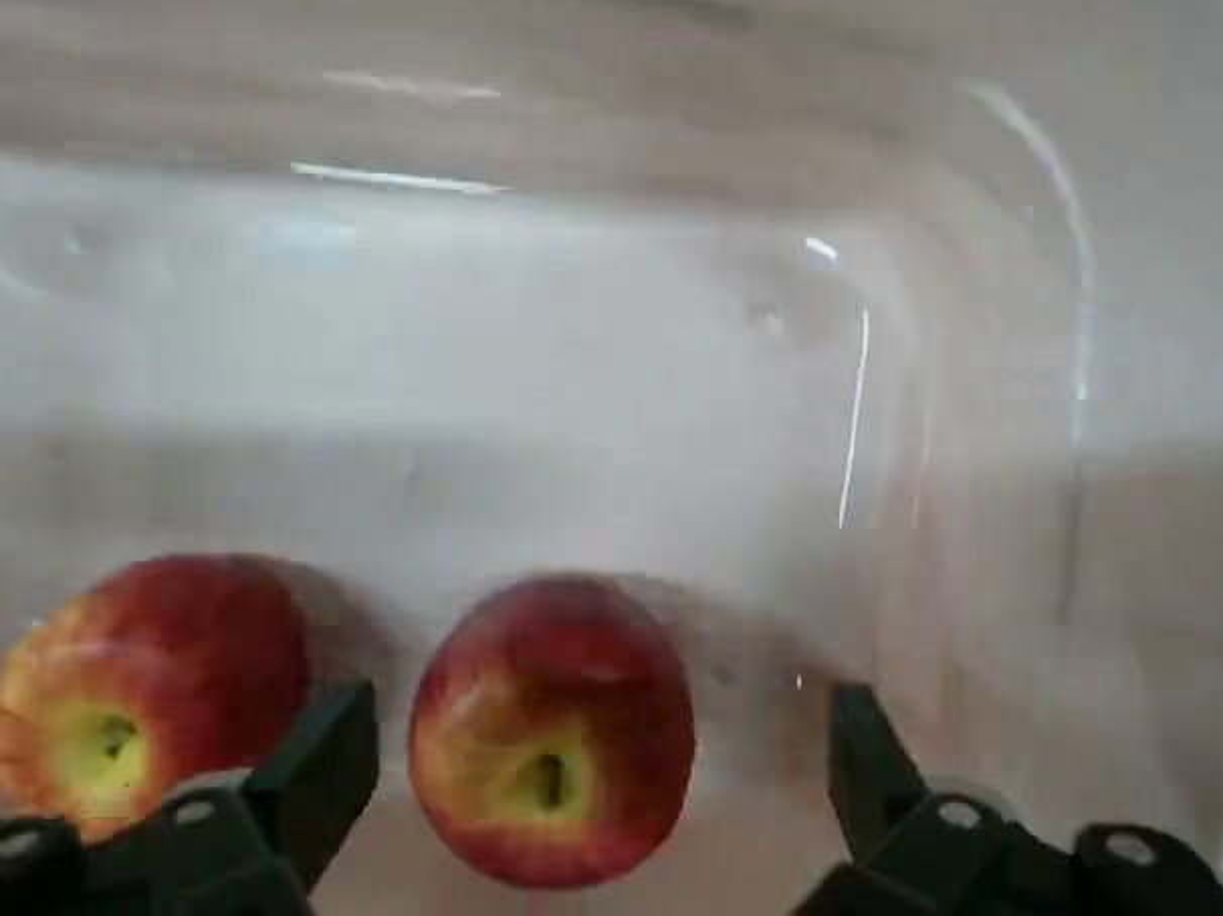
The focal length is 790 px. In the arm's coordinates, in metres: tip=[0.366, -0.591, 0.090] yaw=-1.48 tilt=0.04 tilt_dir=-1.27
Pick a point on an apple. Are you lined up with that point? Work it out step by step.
Apple: pixel (553, 719)
Where the gripper would land: (613, 630)
Error right in the image ≈ -0.014 m
Error up in the image ≈ -0.017 m
Image right, in the arm's axes = (cos(yaw), sin(yaw)) = (cos(-1.48), sin(-1.48)) = (0.091, -0.996)
Image up, in the arm's axes = (-sin(yaw), cos(yaw)) = (0.996, 0.091)
Move = error right × image right + error up × image up = -0.014 × (0.091, -0.996) + (-0.017) × (0.996, 0.091) = (-0.018, 0.012) m
Target = tip + move = (0.366, -0.591) + (-0.018, 0.012) = (0.348, -0.579) m
Distance to move = √((-0.018)² + 0.012²) = 0.022 m
Lined up (within 0.02 m)? 0.022 ≥ 0.02, so no
